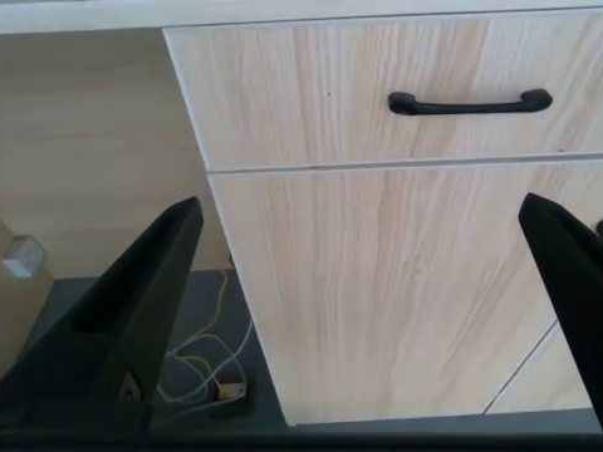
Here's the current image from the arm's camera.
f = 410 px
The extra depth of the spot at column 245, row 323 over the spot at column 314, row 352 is 17 inches.
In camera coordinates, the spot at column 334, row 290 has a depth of 23 inches.
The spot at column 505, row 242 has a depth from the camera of 21 inches.
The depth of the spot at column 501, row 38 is 12 inches.
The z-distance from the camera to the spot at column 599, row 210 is 19 inches.
